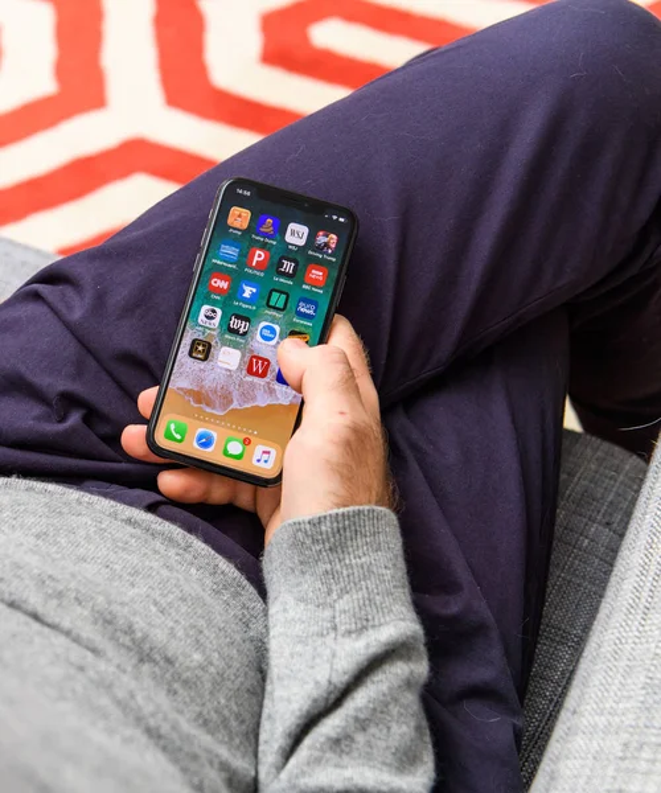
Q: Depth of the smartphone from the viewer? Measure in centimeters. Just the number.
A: 68.9
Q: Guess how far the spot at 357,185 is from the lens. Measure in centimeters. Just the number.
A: 69.1
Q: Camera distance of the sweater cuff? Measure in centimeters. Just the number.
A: 61.0
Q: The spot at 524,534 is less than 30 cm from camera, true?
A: no
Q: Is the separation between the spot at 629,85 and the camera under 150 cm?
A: yes
